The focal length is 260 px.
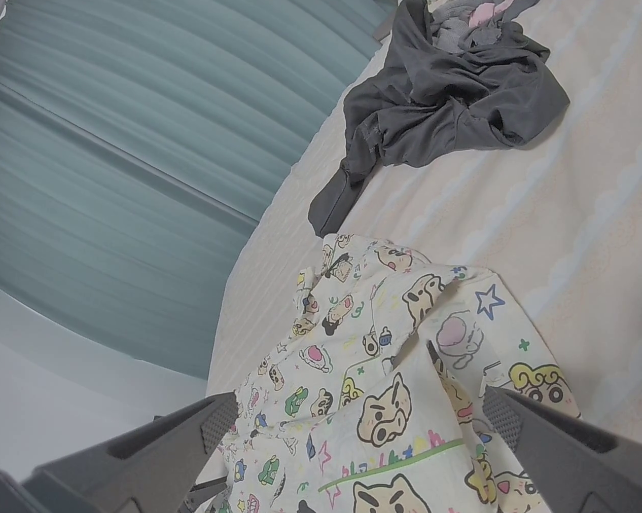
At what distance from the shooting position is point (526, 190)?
17.3cm

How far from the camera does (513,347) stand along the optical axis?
5.34 inches

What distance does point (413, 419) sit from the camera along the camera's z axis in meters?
0.123

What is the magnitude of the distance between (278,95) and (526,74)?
1.419 meters

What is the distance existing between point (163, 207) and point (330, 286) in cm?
158.7

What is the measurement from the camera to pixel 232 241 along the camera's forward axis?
171.2cm

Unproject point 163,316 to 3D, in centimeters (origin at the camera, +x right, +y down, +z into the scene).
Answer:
(-127.7, 46.8, 193.6)

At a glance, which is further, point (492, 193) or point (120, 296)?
point (120, 296)

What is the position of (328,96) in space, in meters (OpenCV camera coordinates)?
(0.027, -0.913, 1.367)

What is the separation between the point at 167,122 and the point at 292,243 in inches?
48.33

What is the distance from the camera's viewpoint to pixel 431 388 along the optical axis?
0.417 ft

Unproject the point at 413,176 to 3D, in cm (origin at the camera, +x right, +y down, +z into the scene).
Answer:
(11.8, -10.5, 31.9)

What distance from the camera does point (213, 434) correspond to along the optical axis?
0.248ft

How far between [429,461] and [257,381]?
0.413 m

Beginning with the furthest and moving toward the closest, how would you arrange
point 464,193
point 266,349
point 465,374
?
point 266,349 > point 464,193 > point 465,374

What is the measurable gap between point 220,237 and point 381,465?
5.688ft

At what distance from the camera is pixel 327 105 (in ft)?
4.556

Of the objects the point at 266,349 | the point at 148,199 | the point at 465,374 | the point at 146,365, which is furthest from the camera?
the point at 146,365

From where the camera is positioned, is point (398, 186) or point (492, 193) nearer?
point (492, 193)

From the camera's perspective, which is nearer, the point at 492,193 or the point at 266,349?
the point at 492,193

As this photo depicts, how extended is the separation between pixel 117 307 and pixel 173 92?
63.25 inches

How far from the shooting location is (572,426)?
0.132ft

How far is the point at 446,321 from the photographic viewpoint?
185 mm
